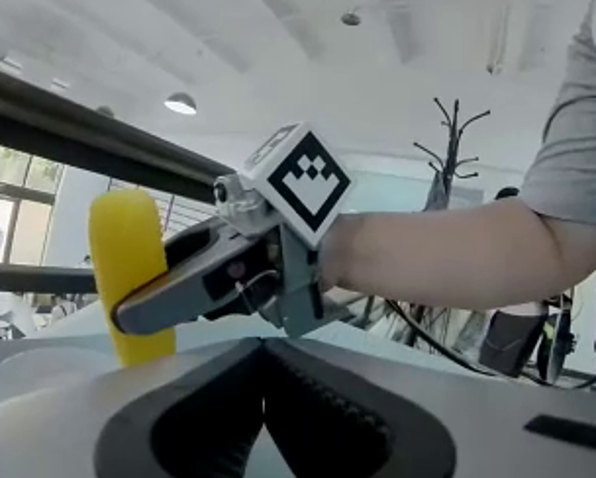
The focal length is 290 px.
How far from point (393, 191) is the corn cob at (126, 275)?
approx. 5.56 m

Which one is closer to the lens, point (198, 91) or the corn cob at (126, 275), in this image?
the corn cob at (126, 275)

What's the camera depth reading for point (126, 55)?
approx. 4.27 m

